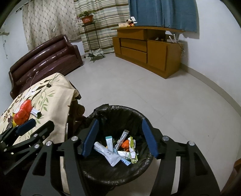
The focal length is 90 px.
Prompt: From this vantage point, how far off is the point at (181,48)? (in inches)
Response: 38.9 inches

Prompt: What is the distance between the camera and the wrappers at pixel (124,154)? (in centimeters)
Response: 26.9 centimeters

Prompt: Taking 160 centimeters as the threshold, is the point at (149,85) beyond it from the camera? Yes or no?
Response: no

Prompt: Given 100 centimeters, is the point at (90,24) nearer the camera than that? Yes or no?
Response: no

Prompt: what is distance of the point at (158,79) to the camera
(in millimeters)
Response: 1187 millimeters

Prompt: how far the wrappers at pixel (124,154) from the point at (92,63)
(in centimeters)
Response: 208.2 centimeters

